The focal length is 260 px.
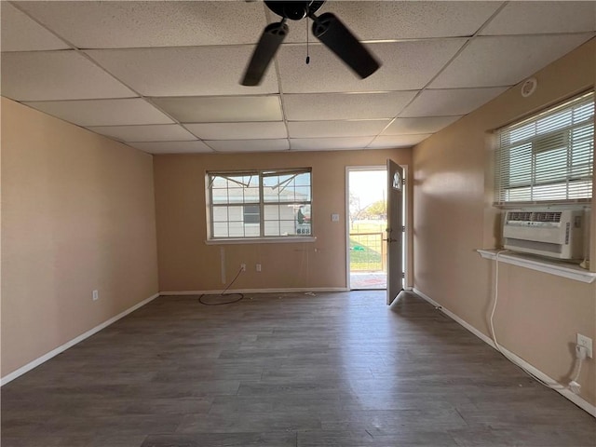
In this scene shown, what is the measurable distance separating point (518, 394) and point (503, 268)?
0.95 m

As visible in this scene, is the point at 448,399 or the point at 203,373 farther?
the point at 203,373

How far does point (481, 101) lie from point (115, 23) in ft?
9.24

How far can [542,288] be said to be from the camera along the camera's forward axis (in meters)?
1.91

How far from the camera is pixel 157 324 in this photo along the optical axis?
3072 mm

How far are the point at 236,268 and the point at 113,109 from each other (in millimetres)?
2639

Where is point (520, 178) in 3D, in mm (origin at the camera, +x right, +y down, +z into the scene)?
(1882, -383, 2203)

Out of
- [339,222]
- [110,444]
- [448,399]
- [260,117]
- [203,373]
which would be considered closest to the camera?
[110,444]

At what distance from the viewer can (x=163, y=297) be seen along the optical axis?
408 cm

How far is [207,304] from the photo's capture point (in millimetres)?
3697

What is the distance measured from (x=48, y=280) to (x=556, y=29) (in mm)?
4155

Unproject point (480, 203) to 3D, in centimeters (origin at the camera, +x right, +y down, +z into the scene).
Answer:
(178, -20, 253)

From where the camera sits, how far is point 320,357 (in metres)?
2.29

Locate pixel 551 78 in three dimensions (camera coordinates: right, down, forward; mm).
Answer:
(1771, -1010, 1814)

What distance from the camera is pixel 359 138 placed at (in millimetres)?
3428

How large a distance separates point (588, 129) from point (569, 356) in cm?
148

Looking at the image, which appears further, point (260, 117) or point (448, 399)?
point (260, 117)

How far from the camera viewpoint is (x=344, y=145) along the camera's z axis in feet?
12.5

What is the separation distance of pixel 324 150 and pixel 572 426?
12.0 ft

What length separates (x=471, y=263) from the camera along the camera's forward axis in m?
2.70

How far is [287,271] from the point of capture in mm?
4203

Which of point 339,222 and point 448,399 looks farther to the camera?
point 339,222

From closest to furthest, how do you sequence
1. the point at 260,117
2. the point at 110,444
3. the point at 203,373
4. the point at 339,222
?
the point at 110,444, the point at 203,373, the point at 260,117, the point at 339,222
